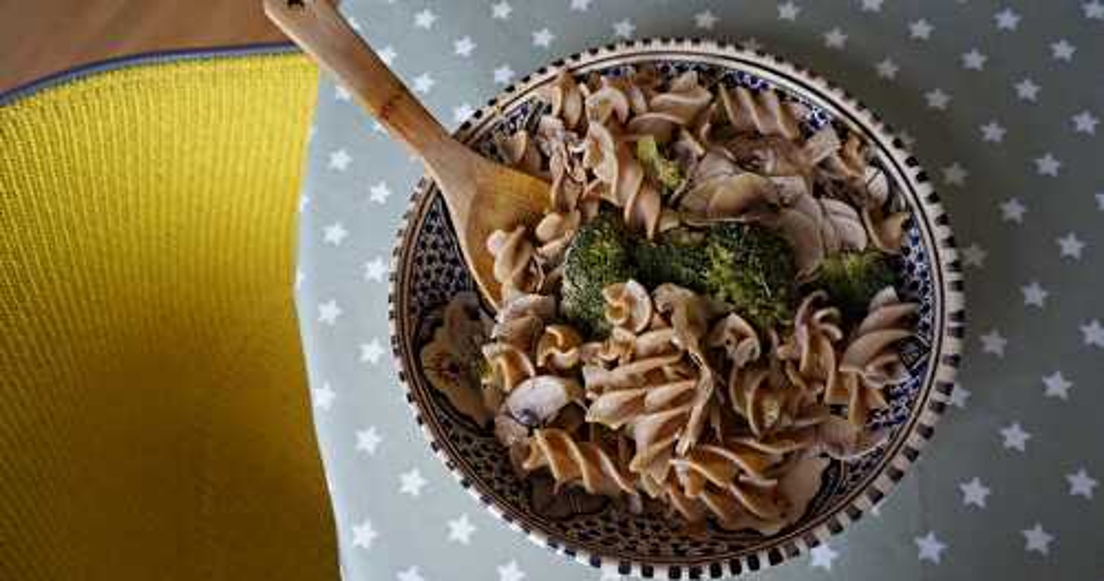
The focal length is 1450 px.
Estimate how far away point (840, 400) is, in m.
0.670
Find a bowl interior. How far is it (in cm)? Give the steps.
Position in the image: (606, 518)
Edges: (407, 381), (937, 323)
Size in the image = √((937 - 407)² + (381 - 323)²) = 533 px
Physical size ≈ 24.7 cm
Distance = focal length · physical size / size in the image = 1450 · 24.7 / 533 = 67.2 cm
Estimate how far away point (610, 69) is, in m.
0.736
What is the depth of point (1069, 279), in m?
0.692
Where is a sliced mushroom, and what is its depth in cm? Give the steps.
Position in the image: (729, 199)
Edges: (681, 208), (776, 191)
Size in the image = √((776 - 681)² + (208 - 191)²) = 97 px
Physical size ≈ 4.6 cm
Distance = focal length · physical size / size in the image = 1450 · 4.6 / 97 = 68.8 cm
